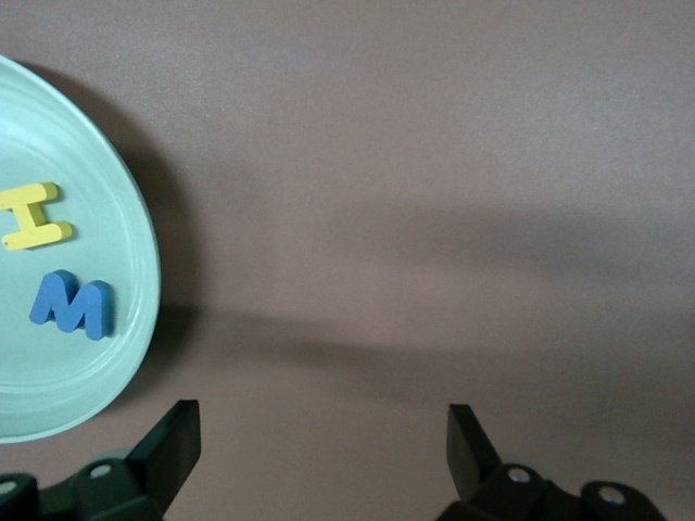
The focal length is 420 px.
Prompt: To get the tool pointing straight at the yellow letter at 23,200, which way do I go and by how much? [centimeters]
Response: left 15.1, up 9.0

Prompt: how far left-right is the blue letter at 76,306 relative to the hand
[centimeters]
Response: left 13.4

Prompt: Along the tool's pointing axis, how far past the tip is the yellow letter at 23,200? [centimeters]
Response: 4.9

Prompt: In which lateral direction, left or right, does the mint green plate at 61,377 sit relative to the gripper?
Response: left

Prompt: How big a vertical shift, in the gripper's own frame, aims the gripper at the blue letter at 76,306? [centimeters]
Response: up 3.6

